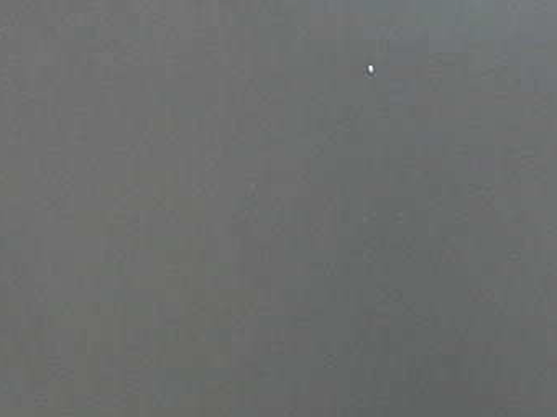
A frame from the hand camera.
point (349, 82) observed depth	0.33 metres.
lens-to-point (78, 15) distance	0.32 metres.
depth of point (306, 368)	0.30 metres.
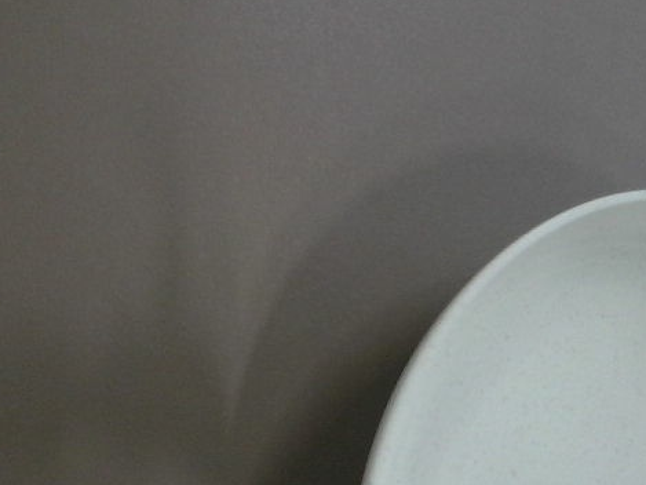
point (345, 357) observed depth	0.19 metres.
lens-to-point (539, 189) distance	0.22 metres.
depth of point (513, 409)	0.19 metres.
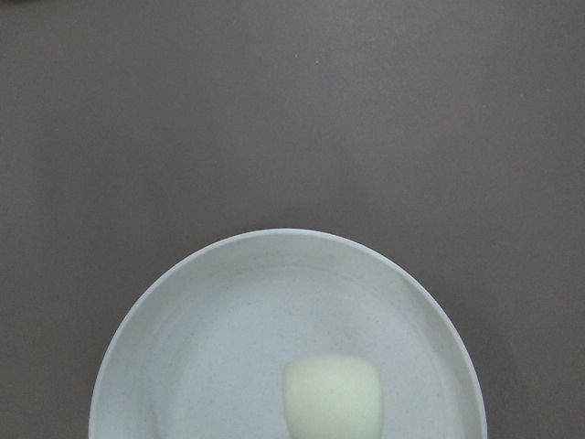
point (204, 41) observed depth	0.28 metres.
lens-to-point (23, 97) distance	0.28 metres.
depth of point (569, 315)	0.24 metres.
